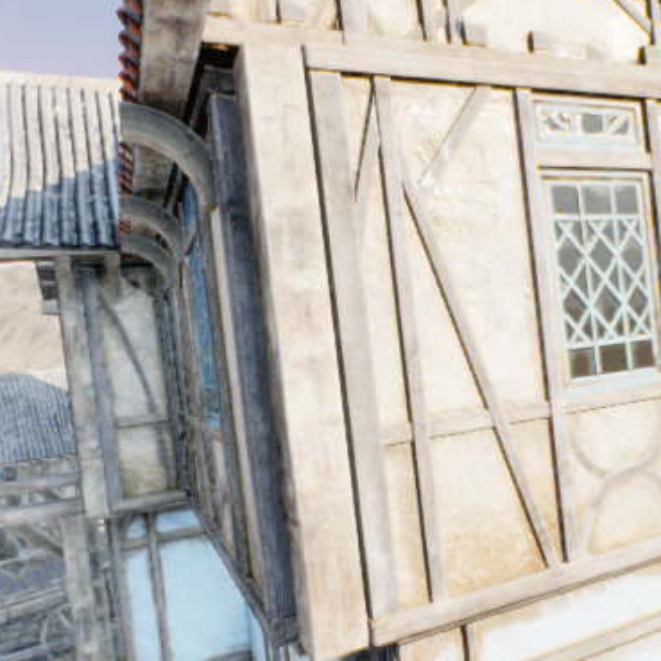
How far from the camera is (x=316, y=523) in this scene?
2740 mm

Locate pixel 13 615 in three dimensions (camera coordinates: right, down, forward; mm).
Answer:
(-8457, 7657, 15013)

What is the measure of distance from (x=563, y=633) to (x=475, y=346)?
1941 millimetres

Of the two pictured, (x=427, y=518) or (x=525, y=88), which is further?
(x=525, y=88)

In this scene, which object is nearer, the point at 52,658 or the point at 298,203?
the point at 298,203

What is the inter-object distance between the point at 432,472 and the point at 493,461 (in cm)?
41

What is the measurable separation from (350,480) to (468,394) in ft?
2.69

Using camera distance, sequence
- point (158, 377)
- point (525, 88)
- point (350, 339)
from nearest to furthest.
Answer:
point (350, 339)
point (525, 88)
point (158, 377)

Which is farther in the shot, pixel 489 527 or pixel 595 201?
pixel 595 201

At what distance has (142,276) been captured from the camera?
6999 millimetres

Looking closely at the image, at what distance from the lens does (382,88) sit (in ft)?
10.0

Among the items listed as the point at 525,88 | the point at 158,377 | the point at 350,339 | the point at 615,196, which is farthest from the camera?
the point at 158,377

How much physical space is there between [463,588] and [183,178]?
10.8 ft

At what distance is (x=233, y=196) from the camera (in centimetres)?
303

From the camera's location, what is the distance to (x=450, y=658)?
3.12 metres

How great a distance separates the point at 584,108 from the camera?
357 cm

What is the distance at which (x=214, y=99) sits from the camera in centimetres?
305

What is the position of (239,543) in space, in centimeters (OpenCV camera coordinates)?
(-61, 144, 375)

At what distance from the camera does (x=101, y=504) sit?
6594 millimetres

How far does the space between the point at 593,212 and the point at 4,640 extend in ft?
58.4

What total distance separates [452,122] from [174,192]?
2451 millimetres

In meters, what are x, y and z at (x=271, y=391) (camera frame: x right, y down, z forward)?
(-0.30, 0.33, 2.96)

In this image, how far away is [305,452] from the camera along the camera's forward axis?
2.76 meters
